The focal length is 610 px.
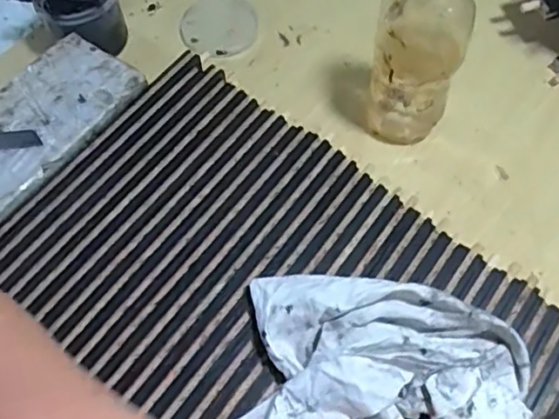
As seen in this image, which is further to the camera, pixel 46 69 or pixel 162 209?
pixel 46 69

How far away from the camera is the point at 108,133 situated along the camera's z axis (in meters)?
0.525

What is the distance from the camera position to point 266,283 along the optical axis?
1.439 ft

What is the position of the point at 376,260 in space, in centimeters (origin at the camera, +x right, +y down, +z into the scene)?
(7.4, 3.9, 46.9)

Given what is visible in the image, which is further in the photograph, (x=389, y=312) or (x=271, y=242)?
(x=271, y=242)

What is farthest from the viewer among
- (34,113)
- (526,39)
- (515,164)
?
(526,39)

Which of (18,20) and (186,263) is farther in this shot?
(18,20)

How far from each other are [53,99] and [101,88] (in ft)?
0.139

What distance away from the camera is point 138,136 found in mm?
524

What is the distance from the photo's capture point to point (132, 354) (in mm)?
435

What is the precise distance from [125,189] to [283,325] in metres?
0.180

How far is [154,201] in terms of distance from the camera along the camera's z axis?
0.497 m

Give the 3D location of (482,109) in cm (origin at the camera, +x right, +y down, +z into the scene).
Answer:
(20.7, -10.2, 62.5)

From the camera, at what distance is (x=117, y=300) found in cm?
45.8

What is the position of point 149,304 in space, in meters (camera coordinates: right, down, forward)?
(-0.097, 0.071, 0.455)

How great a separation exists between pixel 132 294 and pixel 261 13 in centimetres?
35.8

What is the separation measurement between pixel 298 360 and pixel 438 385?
92mm

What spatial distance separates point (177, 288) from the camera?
0.461 m

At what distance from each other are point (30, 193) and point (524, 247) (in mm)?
417

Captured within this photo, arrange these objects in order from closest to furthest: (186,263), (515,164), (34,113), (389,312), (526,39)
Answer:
(389,312) < (186,263) < (34,113) < (515,164) < (526,39)

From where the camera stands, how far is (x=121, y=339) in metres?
0.443

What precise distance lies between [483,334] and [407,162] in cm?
20.4

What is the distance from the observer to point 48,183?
49.7 centimetres
